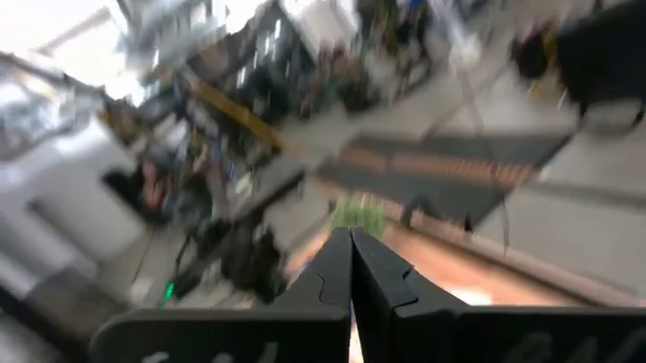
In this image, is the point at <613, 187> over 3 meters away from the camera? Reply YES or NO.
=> NO
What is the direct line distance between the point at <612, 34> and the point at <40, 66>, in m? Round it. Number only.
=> 4.0
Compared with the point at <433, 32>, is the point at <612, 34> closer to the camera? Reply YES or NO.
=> YES
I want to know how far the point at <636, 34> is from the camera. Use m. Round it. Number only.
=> 1.7
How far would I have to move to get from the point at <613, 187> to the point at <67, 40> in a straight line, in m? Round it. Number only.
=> 4.8
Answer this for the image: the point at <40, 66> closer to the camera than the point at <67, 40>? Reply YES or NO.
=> YES
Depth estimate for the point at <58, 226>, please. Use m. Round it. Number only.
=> 4.3
